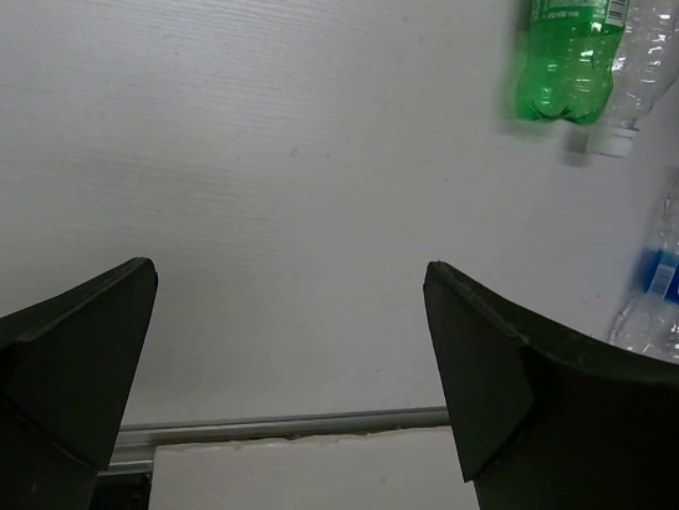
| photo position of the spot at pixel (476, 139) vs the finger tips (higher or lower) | higher |
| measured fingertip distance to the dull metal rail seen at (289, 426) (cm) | 27 |
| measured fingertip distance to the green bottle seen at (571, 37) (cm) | 29 |
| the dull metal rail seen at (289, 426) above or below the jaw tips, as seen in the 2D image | below |
